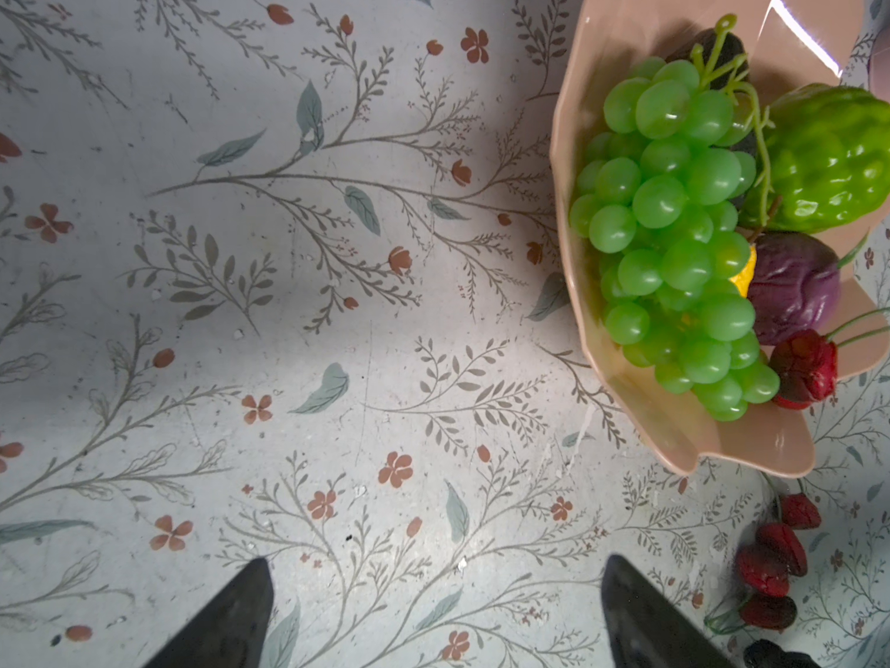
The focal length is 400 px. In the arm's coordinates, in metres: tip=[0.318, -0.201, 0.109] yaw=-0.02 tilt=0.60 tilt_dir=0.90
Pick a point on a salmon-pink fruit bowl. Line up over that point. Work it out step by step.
Salmon-pink fruit bowl: at (628, 30)
Where the gripper would land: (351, 471)
Gap right in the image ~ 0.123 m
Gap up in the image ~ 0.195 m
Image right, in the arm's axes = (cos(yaw), sin(yaw)) = (cos(-0.02), sin(-0.02)) = (1.000, -0.020)
Image up, in the arm's axes = (-sin(yaw), cos(yaw)) = (0.020, 1.000)
Move = gap right * image right + gap up * image up = 0.123 * (1.000, -0.020) + 0.195 * (0.020, 1.000) = (0.127, 0.193) m
New position = tip + move = (0.318, -0.201) + (0.127, 0.193) = (0.445, -0.008) m
Distance to move = sqrt(0.127**2 + 0.193**2) = 0.231 m
Lined up before moving (within 0.02 m)? 0.231 >= 0.02, so no
